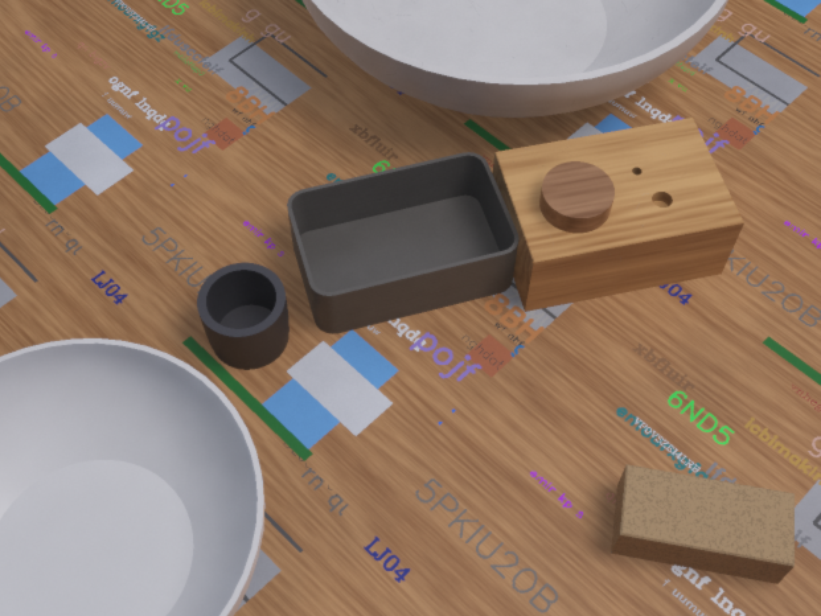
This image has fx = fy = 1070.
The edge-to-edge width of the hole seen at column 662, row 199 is 1.0 cm.
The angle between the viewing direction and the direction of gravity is 32°.
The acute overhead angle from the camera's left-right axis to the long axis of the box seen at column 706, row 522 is 11°.
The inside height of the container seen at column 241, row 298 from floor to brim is 3.0 cm.
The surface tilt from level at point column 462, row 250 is 0°.
